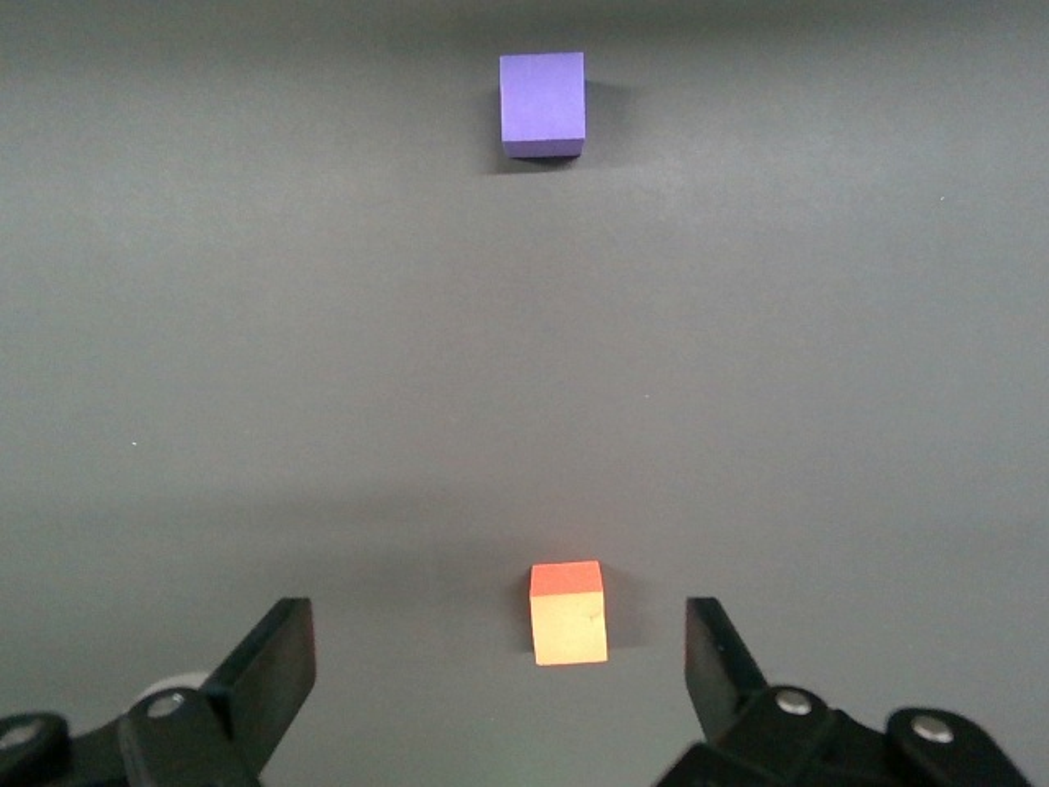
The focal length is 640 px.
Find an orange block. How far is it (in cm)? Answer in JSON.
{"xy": [567, 614], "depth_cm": 52.7}
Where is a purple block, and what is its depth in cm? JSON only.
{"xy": [543, 104], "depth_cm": 45.9}
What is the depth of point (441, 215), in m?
0.532
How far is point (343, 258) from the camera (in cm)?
54.1
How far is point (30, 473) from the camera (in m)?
0.585
